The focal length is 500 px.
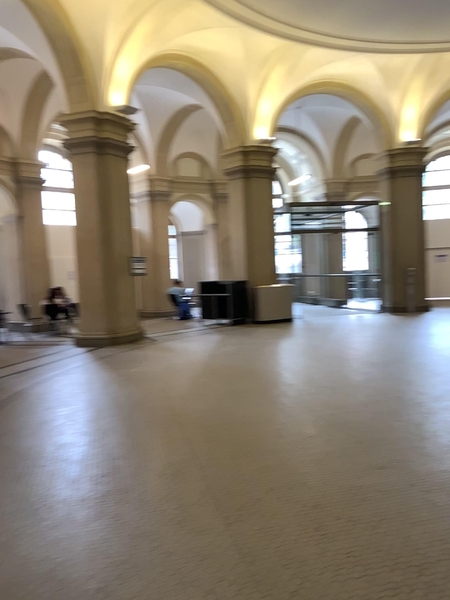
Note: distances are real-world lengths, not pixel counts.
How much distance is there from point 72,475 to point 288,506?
158 centimetres

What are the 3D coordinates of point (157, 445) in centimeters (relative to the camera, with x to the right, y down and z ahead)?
(-56, 120, 408)

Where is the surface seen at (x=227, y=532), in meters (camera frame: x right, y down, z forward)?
(0.01, 1.26, 2.69)

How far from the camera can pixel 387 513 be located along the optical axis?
2.83 m

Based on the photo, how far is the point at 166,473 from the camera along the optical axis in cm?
351

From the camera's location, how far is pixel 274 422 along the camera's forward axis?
4.54 meters

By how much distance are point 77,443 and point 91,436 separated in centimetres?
18

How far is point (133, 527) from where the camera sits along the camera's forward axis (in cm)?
279

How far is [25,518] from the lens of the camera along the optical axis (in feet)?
9.68

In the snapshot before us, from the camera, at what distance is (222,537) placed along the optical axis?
8.68 ft

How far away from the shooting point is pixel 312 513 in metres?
2.85

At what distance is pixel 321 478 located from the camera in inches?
130

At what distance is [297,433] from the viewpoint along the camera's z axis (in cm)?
421

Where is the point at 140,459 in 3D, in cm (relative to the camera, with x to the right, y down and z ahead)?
(-65, 123, 379)
